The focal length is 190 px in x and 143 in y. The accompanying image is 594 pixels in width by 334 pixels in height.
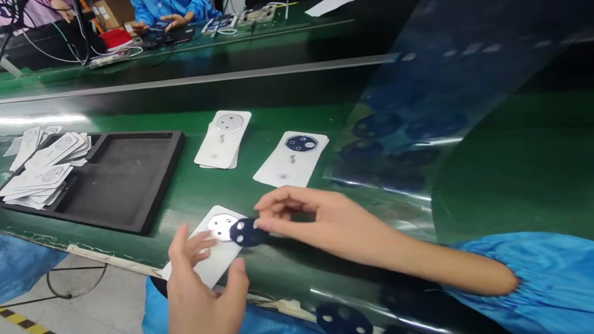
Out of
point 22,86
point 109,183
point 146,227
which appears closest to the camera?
point 146,227

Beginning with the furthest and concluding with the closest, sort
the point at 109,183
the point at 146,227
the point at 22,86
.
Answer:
the point at 22,86
the point at 109,183
the point at 146,227

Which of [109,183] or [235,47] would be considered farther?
[235,47]

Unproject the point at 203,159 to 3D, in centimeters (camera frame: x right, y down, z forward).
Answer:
(-16.2, -2.2, 35.8)

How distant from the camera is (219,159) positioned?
36.5 centimetres

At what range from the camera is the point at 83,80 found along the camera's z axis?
0.699 m

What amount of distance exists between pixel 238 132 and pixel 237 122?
0.031 metres

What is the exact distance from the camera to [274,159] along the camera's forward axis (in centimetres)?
40.1

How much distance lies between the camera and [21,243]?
260 millimetres

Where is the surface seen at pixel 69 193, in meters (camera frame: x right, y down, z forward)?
(-0.456, 0.075, 0.245)

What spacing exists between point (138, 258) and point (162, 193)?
0.148m

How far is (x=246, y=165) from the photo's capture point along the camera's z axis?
0.381 meters

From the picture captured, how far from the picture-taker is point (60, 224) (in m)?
0.215

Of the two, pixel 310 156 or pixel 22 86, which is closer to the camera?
pixel 310 156

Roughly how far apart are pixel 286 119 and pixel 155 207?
17.19 inches

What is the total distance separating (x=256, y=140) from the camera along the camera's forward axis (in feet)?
1.417

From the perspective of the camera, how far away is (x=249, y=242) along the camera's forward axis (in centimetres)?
22.9

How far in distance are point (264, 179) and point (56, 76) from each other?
1.404 metres

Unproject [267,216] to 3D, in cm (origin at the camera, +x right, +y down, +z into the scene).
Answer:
(-2.9, 7.7, 24.4)

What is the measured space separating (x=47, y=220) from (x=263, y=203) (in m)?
0.463

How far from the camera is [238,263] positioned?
7.97 inches

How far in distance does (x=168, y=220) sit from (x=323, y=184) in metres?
0.275
